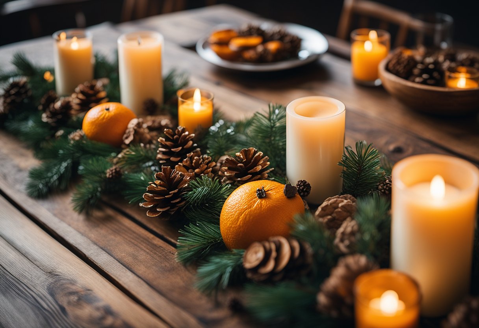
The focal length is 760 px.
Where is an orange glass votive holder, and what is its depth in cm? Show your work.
Position in the image: (368, 54)
Edges: (364, 84), (372, 30)
Apparent size = sqrt((372 - 364)^2 + (84 - 30)^2) = 55 px
Actual size: about 9.5 cm
Depth = focal length * actual size / apparent size = 760 * 9.5 / 55 = 131.3 cm
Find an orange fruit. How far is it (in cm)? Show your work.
Position in the image: (257, 214)
Edges: (220, 230), (299, 196)
Apparent size = sqrt((299 - 220)^2 + (230 - 196)^2) = 86 px
Actual size: about 9.1 cm
Depth = focal length * actual size / apparent size = 760 * 9.1 / 86 = 80.4 cm
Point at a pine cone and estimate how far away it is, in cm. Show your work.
Position in the image: (277, 259)
Edges: (243, 263), (312, 255)
Apparent size = sqrt((312 - 243)^2 + (263 - 255)^2) = 69 px
Actual size: about 6.9 cm
Depth = focal length * actual size / apparent size = 760 * 6.9 / 69 = 76.0 cm
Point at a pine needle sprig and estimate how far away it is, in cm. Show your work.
Position in the image: (361, 169)
Edges: (357, 196), (364, 141)
Apparent size = sqrt((364 - 357)^2 + (196 - 141)^2) = 55 px
Actual size: about 6.4 cm
Depth = focal length * actual size / apparent size = 760 * 6.4 / 55 = 88.4 cm
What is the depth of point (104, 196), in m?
0.983
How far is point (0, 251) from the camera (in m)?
0.883
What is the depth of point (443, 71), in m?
1.123
